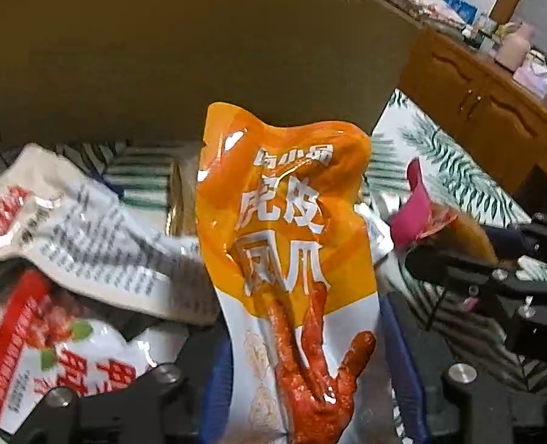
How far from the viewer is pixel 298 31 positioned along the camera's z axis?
22.8cm

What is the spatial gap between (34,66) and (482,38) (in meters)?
1.92

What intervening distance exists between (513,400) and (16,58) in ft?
0.89

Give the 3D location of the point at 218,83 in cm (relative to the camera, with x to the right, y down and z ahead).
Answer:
(-3.9, -9.3, 24.1)

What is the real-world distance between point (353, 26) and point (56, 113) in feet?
0.70

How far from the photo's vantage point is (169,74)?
0.22 m

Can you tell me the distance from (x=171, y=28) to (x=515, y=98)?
1378 millimetres

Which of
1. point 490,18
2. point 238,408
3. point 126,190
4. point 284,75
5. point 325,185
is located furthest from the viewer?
point 490,18

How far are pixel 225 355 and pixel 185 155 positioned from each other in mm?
188

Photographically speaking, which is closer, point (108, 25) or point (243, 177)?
point (243, 177)

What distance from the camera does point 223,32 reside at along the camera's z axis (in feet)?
0.69

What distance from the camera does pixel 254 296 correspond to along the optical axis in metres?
0.11

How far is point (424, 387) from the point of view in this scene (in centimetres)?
7.4

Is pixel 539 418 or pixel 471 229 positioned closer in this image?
pixel 539 418

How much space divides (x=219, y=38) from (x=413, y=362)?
8.29 inches

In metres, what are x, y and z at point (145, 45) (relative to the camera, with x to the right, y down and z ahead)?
(-0.080, -0.105, 0.200)

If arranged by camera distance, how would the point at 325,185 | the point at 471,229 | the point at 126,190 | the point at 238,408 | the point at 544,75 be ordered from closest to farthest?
1. the point at 238,408
2. the point at 325,185
3. the point at 471,229
4. the point at 126,190
5. the point at 544,75

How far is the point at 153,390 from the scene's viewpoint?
0.07m

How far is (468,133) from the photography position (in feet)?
4.47

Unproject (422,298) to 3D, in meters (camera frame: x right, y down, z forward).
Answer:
(0.081, 0.043, 0.192)

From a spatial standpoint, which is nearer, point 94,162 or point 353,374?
point 353,374

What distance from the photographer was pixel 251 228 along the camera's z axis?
11.1 cm

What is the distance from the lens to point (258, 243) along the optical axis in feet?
0.36
